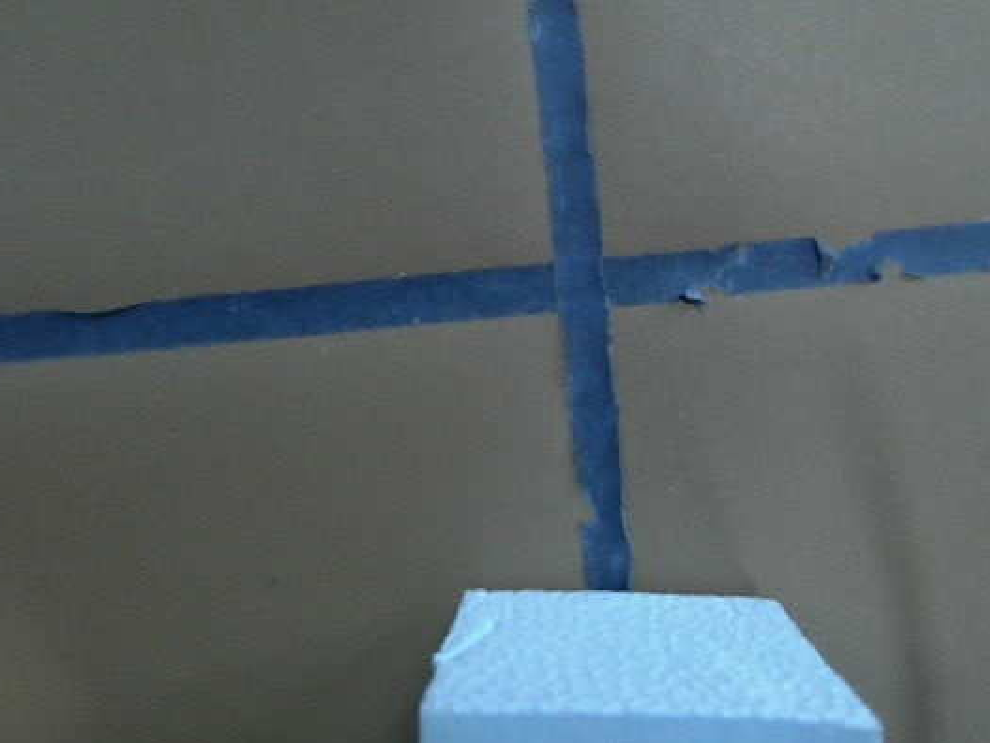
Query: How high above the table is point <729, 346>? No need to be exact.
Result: 0 cm
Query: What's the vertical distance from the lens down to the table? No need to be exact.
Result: 17 cm
